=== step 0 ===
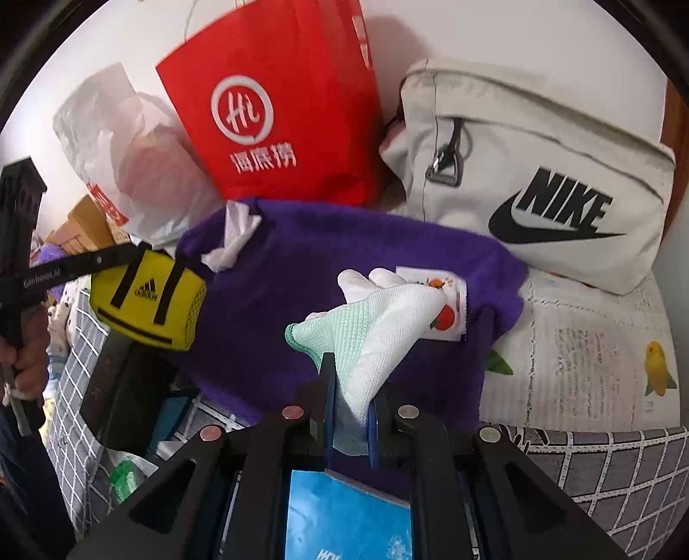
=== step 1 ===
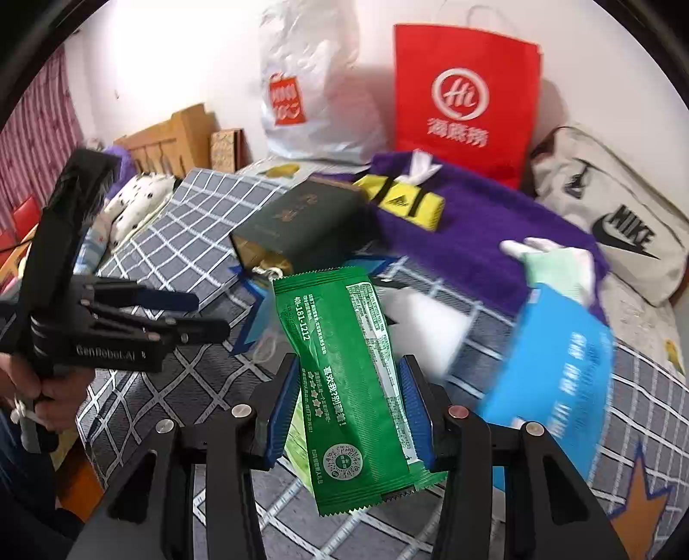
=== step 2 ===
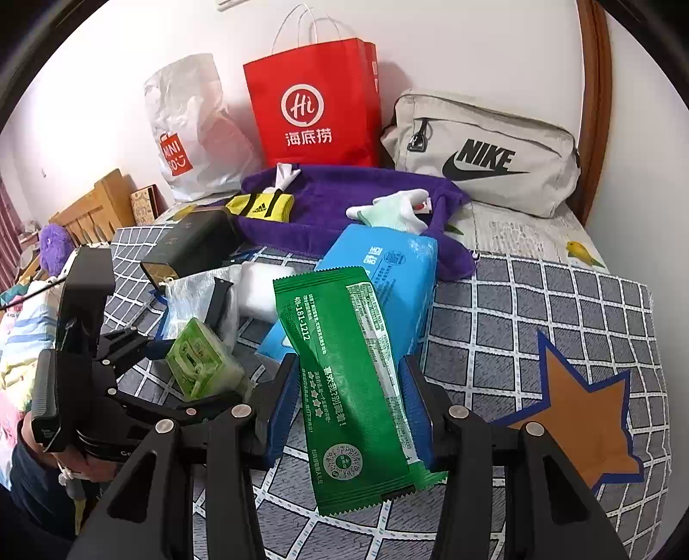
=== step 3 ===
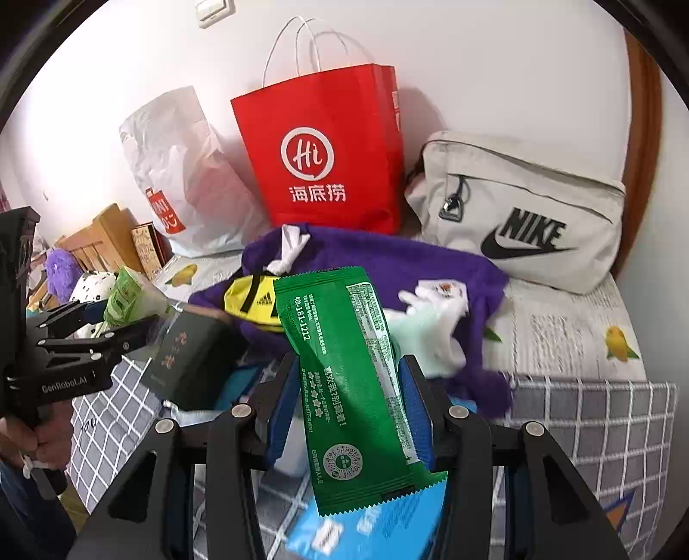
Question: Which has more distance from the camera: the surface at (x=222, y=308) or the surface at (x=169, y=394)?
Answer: surface at (x=222, y=308)

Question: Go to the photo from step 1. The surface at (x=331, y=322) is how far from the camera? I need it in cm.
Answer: 13.2

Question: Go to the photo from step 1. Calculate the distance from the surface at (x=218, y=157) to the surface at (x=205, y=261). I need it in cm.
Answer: 70.7

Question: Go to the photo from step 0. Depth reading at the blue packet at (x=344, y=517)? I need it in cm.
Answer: 9.1

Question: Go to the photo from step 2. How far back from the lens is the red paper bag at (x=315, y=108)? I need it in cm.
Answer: 38.2

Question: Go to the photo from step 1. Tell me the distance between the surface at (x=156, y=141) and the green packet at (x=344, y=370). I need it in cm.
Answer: 133.6

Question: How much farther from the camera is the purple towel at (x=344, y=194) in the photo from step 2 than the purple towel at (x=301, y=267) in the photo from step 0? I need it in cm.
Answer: 14.8

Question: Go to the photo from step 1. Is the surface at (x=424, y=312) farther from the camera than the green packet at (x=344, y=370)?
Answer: yes

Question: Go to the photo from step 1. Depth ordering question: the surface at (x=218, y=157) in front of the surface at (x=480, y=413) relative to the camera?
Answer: no

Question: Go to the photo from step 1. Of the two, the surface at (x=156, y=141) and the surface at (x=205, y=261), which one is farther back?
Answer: surface at (x=156, y=141)

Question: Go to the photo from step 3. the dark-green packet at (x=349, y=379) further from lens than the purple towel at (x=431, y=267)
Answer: no

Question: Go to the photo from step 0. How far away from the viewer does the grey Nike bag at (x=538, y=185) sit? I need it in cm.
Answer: 16.2

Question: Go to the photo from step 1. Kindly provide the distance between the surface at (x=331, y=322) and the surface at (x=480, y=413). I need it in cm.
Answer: 9.3

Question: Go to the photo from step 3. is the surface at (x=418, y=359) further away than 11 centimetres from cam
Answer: yes

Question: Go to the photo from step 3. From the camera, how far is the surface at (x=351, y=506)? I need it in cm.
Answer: 8.0

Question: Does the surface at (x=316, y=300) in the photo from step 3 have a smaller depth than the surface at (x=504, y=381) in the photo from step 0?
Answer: yes

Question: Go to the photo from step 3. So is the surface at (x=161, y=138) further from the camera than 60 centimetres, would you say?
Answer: no

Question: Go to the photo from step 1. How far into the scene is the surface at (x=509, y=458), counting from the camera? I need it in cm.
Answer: 6.0

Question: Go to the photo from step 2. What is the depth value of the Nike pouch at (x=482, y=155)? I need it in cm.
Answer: 33.3

